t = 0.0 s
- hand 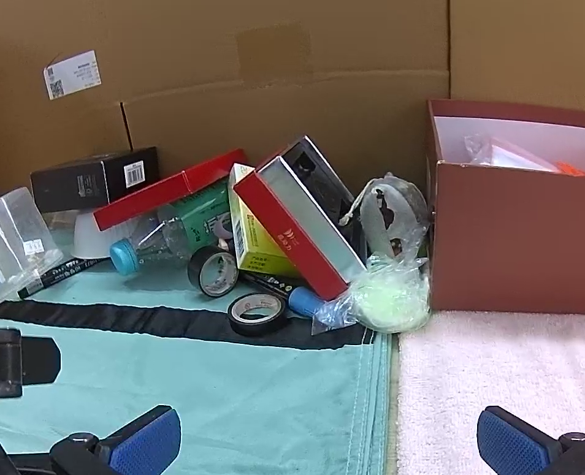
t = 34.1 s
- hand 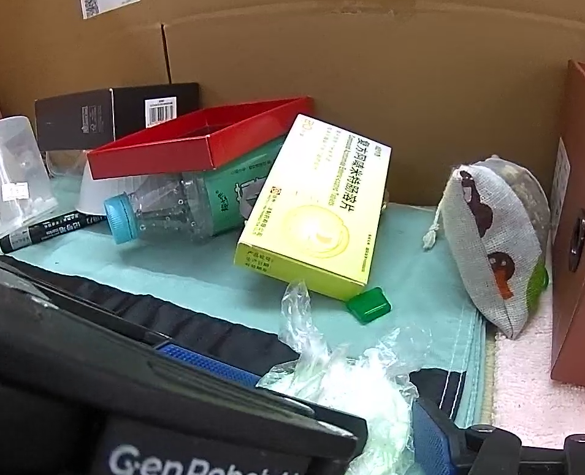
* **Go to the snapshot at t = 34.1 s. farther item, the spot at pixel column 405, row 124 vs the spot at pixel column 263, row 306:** the spot at pixel column 405, row 124
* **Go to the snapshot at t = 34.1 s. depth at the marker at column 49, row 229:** 30 cm
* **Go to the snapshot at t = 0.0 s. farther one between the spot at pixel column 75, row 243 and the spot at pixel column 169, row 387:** the spot at pixel column 75, row 243
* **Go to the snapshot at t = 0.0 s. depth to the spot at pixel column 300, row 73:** 37 cm
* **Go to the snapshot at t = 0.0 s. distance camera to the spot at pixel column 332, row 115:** 38 cm
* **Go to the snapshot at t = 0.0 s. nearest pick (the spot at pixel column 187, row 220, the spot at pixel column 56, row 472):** the spot at pixel column 56, row 472
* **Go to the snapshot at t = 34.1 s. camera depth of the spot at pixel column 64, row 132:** 28 cm
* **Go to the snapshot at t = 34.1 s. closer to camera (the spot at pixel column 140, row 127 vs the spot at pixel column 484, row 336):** the spot at pixel column 484, row 336
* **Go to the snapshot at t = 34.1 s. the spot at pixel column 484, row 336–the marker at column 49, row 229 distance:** 29 cm
